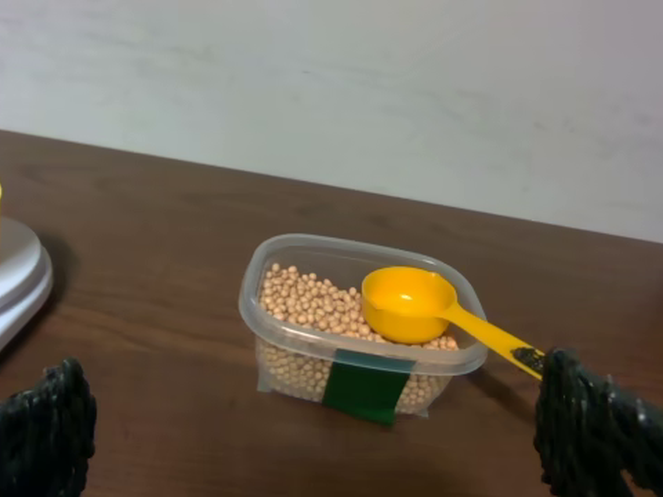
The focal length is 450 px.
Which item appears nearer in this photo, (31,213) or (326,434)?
(326,434)

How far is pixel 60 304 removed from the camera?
0.34m

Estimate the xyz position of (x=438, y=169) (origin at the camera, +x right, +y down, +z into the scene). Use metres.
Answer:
(0.143, -0.107, 0.613)

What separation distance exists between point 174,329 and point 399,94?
15.65 inches

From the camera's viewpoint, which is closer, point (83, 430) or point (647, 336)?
point (83, 430)

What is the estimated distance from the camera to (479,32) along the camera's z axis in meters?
0.53

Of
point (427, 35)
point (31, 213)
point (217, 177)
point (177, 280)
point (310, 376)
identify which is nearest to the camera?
point (310, 376)

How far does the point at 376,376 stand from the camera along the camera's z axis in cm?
27.0

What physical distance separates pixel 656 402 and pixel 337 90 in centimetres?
44.8

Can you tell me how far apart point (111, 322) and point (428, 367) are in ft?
0.77

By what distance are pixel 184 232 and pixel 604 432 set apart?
0.43 metres

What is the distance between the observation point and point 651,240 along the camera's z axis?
67.0 cm

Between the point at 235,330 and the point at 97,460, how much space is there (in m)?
0.13

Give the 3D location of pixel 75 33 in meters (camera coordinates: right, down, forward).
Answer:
(-0.308, -0.258, 0.517)

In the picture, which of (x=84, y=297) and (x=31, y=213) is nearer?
(x=84, y=297)

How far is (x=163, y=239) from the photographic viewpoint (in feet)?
1.43

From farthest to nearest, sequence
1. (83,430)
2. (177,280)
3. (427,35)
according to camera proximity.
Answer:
(427,35) > (177,280) > (83,430)

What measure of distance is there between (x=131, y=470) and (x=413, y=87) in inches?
19.66

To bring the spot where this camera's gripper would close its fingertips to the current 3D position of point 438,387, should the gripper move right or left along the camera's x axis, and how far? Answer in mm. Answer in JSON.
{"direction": "right", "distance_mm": 71}

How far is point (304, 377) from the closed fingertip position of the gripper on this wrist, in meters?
0.19

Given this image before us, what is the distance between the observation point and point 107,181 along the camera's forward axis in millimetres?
524

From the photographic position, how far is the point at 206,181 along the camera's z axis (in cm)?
56.5

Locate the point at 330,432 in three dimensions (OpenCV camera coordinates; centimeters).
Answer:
(-0.1, 11.6, 28.3)

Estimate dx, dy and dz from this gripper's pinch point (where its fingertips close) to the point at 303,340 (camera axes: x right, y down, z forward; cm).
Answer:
(-1.1, 1.8, 15.9)

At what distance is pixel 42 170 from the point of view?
0.52 m

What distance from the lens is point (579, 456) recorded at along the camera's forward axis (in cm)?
8.0

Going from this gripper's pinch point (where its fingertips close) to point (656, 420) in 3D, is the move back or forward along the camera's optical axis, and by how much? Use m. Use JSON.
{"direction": "back", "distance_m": 0.028}
